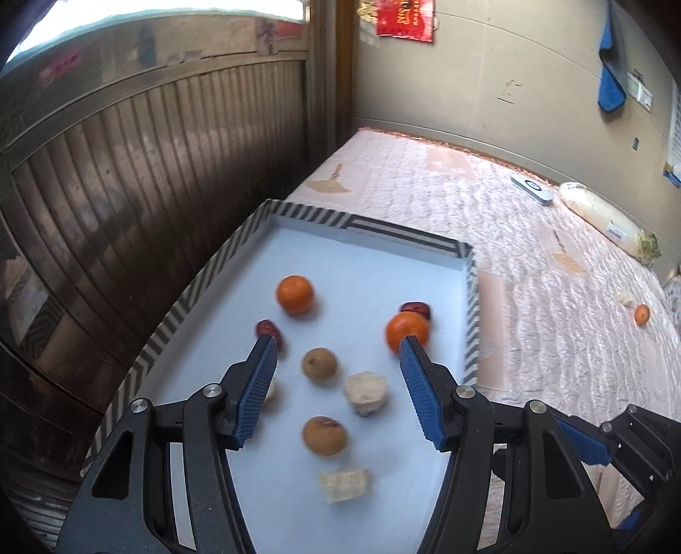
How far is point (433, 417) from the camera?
70mm

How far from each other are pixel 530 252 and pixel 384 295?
0.768ft

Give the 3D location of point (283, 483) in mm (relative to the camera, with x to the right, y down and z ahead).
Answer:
(-34, 132, 129)

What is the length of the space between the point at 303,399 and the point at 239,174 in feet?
1.242

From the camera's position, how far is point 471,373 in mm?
151

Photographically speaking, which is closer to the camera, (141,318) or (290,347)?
(290,347)

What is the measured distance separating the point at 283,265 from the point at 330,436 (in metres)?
0.169

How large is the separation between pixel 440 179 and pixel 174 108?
42.0cm

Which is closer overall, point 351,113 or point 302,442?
point 302,442

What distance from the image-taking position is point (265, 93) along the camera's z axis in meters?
0.382

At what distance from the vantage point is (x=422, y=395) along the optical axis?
0.278ft

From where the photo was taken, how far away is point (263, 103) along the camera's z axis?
0.390 metres

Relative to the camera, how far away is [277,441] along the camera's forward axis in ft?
0.488

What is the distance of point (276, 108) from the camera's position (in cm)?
43.1

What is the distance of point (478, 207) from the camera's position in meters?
0.350

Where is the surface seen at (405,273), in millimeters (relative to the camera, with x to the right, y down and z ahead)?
(68, -5, 252)

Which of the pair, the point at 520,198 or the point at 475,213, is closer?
the point at 475,213
